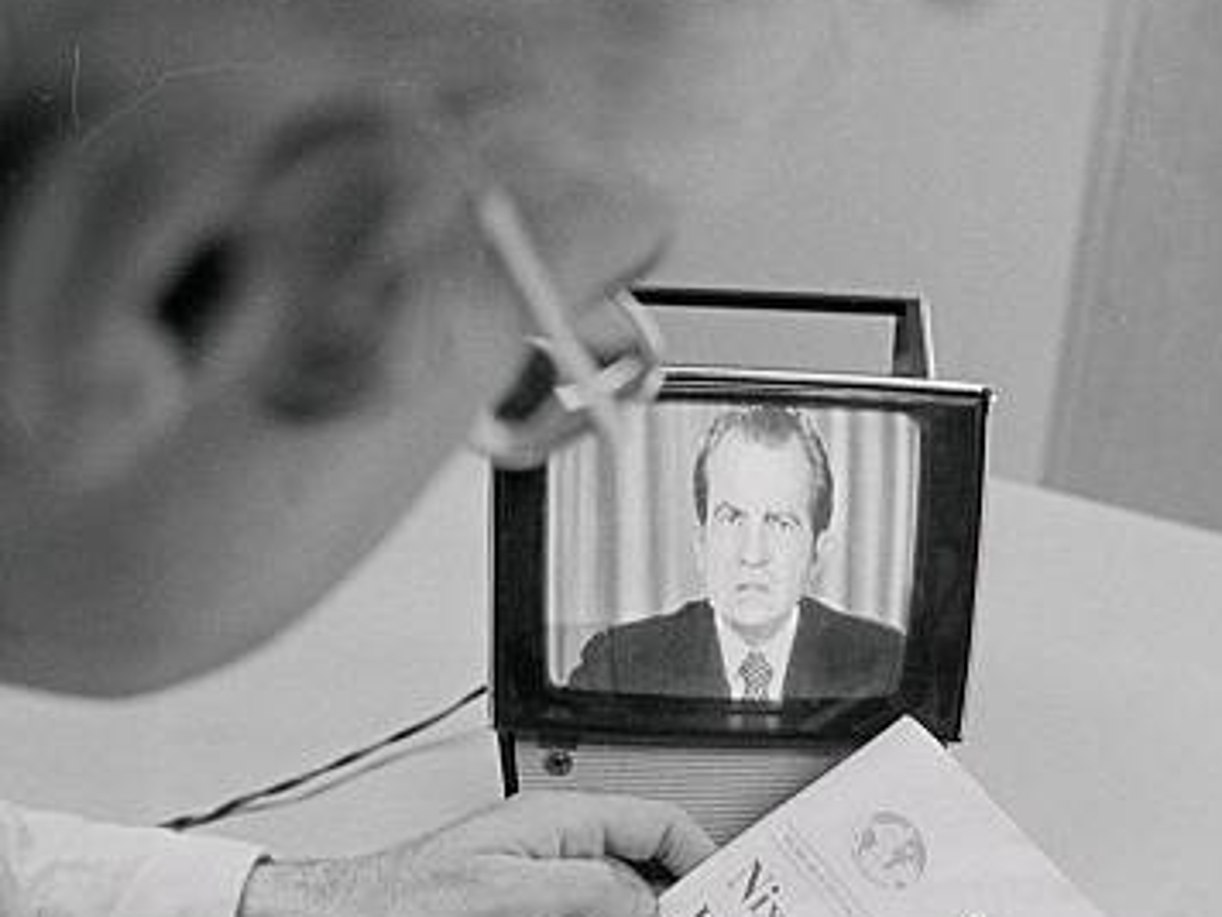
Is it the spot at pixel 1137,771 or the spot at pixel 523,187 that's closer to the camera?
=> spot at pixel 523,187
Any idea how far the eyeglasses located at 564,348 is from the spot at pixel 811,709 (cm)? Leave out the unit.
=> 12.8
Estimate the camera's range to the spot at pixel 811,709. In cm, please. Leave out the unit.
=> 83.8
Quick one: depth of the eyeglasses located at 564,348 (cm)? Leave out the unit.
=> 76.5
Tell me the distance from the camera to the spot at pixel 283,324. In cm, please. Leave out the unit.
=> 74.7
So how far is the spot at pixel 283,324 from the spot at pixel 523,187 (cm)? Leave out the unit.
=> 6.5
